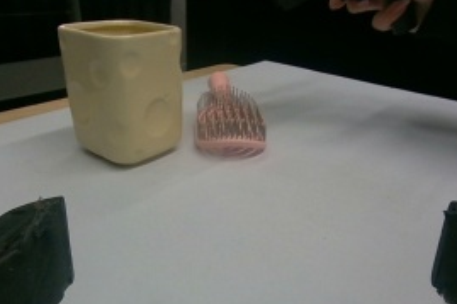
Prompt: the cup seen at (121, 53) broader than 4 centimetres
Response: Yes.

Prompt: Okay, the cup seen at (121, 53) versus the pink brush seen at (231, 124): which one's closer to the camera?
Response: The cup.

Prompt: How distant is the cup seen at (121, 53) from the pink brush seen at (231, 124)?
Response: 12.6 centimetres.

